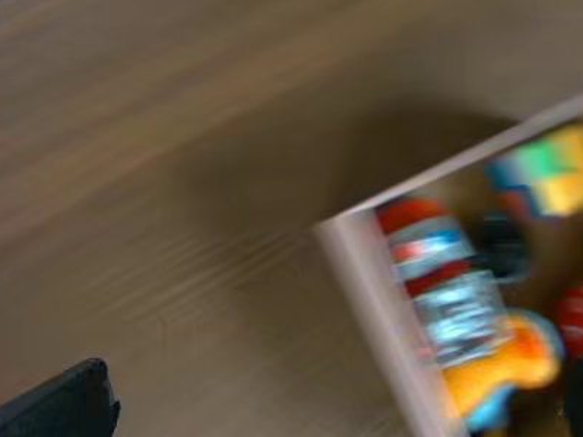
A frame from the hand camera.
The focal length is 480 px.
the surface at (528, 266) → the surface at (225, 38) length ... 27.7 centimeters
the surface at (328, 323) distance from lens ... 33.2 centimeters
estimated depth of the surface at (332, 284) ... 33.5 centimeters
